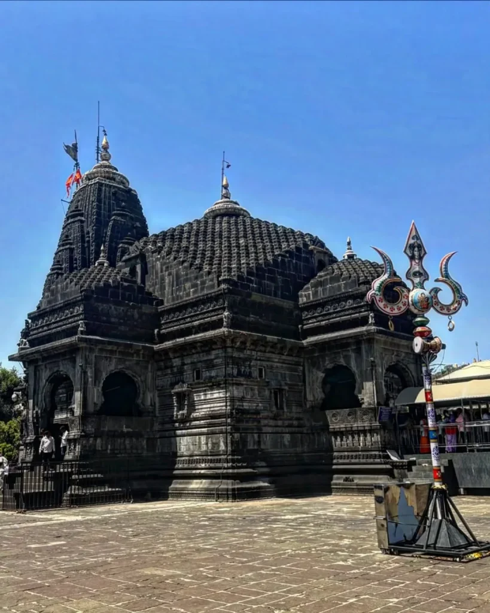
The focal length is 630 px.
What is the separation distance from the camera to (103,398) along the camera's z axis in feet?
82.1

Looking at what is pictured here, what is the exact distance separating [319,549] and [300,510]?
742 centimetres

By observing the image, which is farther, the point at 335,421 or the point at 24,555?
the point at 335,421

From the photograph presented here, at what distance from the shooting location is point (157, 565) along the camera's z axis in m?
10.3

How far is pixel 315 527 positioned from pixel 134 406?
13.8 m

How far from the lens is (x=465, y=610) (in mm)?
7008

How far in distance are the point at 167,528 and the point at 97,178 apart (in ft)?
85.5

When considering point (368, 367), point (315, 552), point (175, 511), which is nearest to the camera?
point (315, 552)

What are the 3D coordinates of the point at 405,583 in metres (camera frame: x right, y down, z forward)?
(2.14, 3.68, 8.38)

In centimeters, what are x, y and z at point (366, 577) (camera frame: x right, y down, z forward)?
(170, 380, 882)

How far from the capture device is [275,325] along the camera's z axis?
26.6 metres

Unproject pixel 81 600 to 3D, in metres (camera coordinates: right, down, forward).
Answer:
(-2.09, 3.76, 8.05)

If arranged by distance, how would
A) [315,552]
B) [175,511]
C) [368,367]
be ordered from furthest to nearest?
1. [368,367]
2. [175,511]
3. [315,552]

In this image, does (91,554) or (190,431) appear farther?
(190,431)

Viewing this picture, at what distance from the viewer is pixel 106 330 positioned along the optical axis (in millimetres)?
25797

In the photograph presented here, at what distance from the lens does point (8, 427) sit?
45438 millimetres

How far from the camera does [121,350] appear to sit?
25812 millimetres

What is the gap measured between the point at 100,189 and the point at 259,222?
10.5 metres

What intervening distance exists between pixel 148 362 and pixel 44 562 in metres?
16.4

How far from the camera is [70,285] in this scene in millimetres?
26828

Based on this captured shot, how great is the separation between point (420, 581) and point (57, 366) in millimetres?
20323

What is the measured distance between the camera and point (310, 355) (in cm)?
2719
